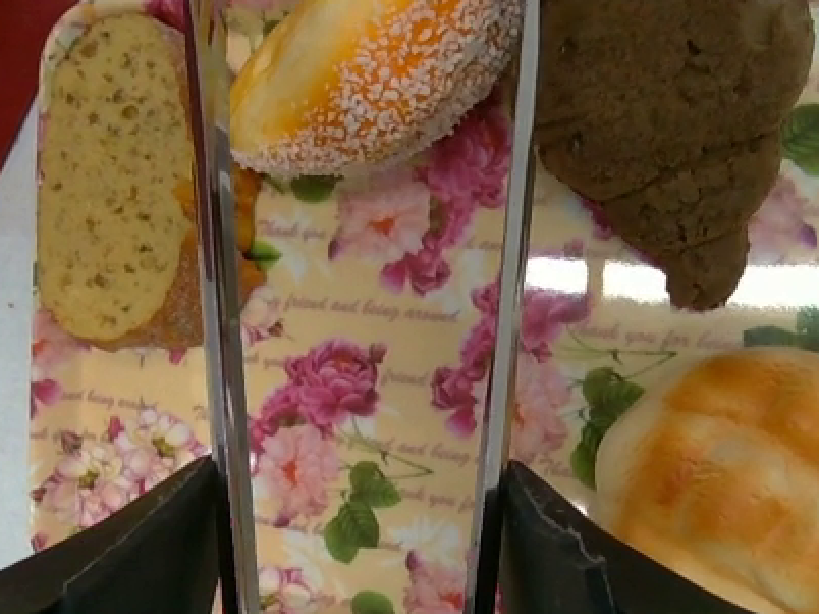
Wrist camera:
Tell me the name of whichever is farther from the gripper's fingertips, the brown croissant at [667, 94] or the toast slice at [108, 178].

The toast slice.

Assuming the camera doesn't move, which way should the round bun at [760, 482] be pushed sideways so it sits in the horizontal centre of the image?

Left.

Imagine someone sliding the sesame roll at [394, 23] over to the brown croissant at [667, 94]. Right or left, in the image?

Right.

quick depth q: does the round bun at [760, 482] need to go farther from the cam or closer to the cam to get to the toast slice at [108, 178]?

Farther.

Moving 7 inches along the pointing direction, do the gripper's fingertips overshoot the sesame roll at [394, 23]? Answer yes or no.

Yes.

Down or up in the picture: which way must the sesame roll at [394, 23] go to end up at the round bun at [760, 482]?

Down.

